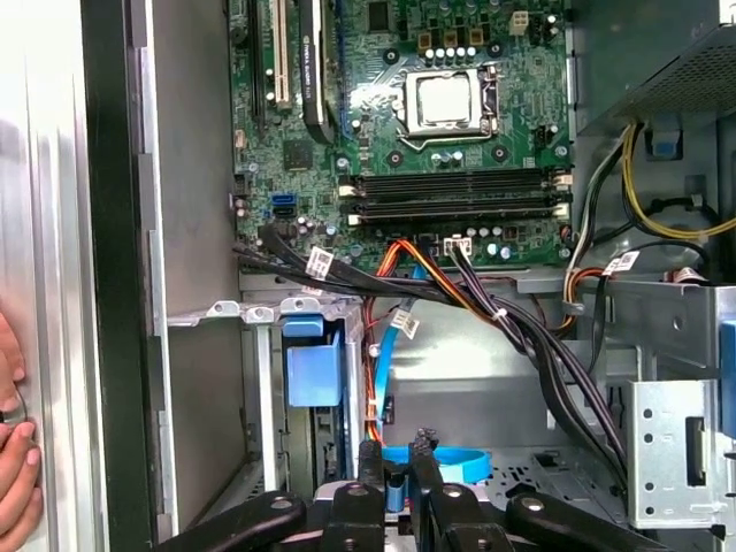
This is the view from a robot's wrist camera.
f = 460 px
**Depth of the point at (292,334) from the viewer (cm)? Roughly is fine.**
I'd say 20 cm.

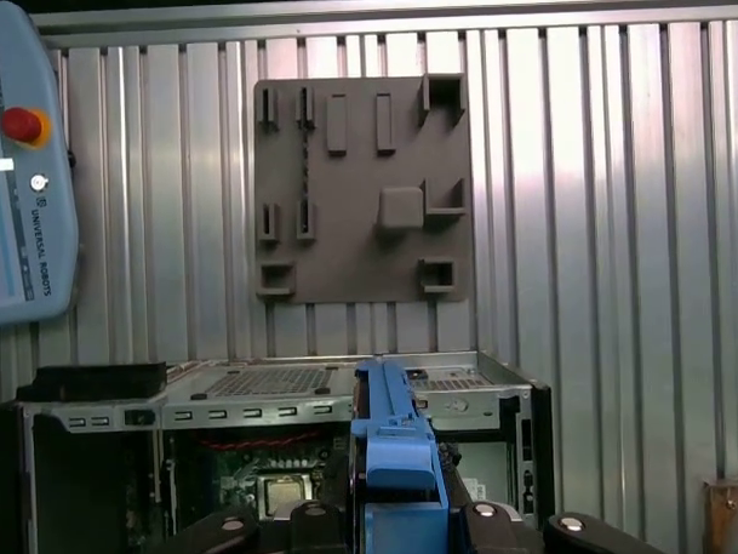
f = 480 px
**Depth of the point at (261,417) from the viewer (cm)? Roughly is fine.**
I'd say 30 cm.

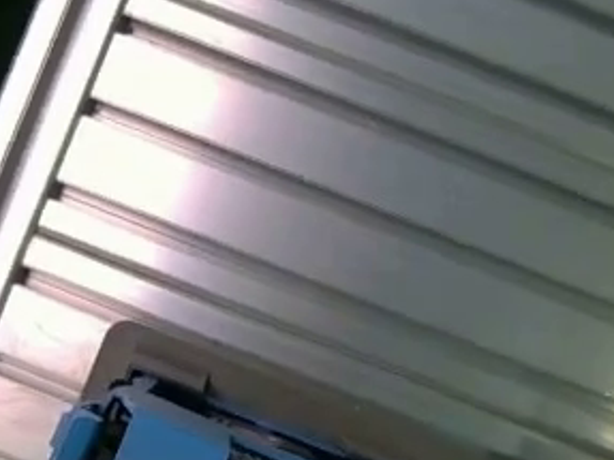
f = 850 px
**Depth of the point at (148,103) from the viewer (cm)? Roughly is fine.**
I'd say 37 cm.

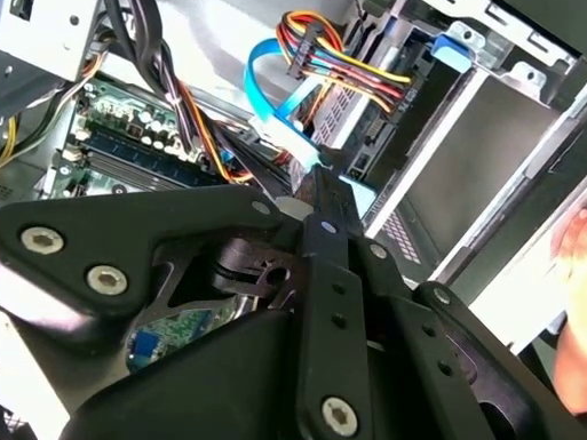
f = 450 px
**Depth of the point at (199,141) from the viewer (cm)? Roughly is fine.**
I'd say 30 cm.

